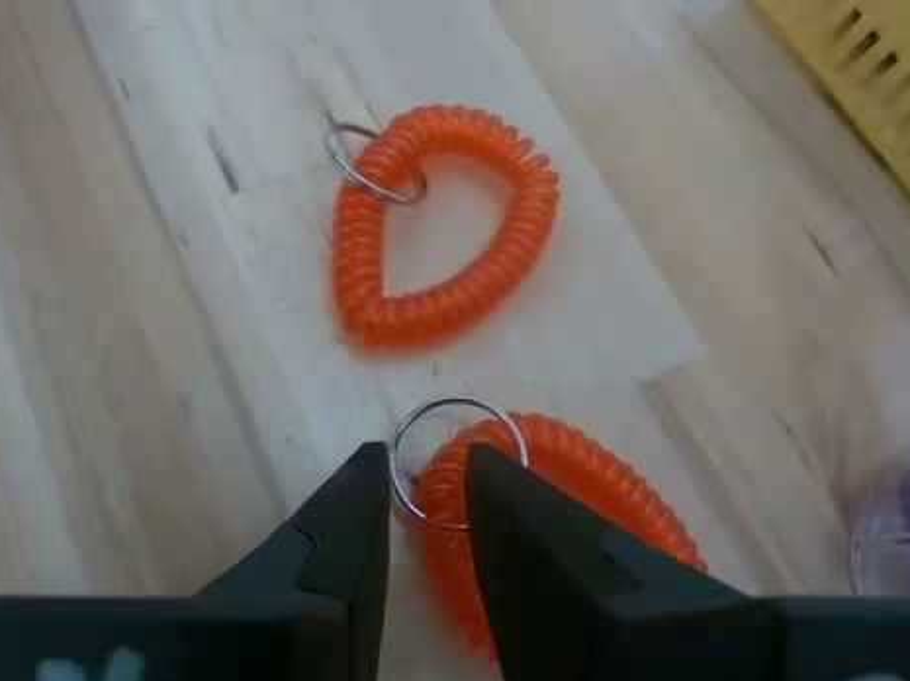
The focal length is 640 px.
[INFO] gripper tip distance to the orange-red coil seen at (413, 319) (centimeters): 2.9
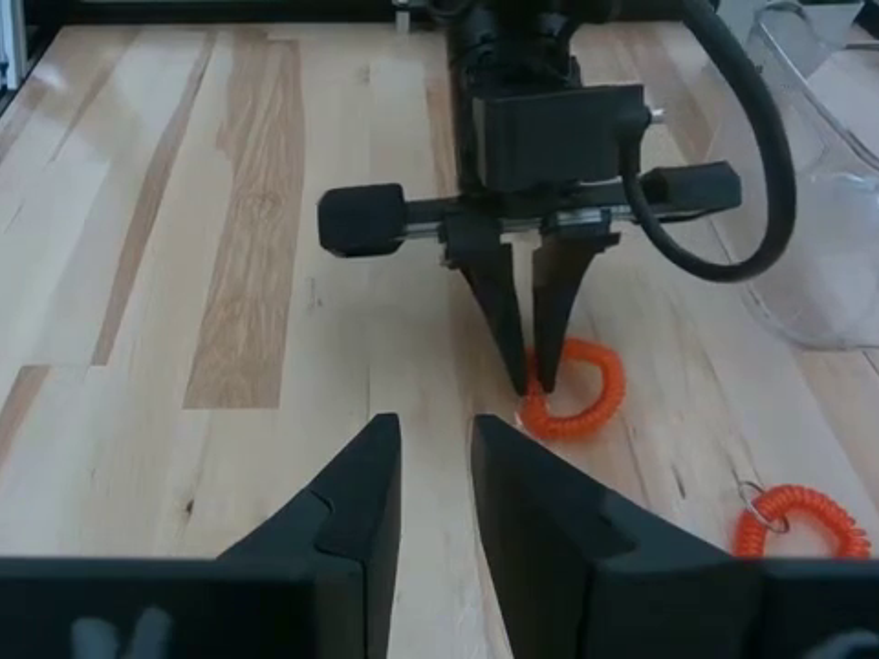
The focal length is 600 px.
[INFO] gripper tip distance to the red spring keychain seen at (786, 500) (centimeters): 22.1
